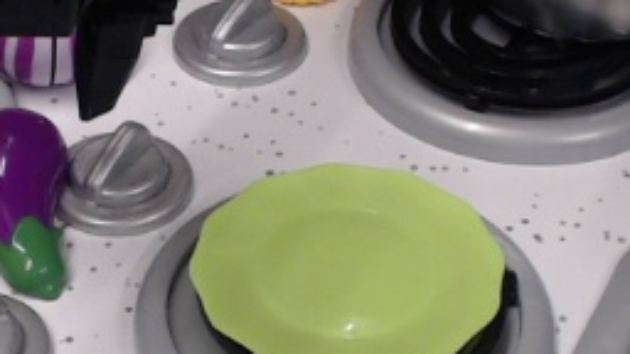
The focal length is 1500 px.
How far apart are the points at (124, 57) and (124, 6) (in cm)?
1.8
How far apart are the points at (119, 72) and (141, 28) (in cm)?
2.0
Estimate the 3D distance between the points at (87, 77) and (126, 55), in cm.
2.9
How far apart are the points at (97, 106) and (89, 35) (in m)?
0.023
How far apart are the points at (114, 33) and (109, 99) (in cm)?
3.0
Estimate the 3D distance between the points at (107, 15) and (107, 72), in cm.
2.1
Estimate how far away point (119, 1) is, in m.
0.457
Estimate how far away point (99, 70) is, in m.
0.472
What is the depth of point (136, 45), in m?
0.465
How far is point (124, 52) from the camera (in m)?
0.467
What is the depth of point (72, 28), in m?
0.428
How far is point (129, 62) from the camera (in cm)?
47.1
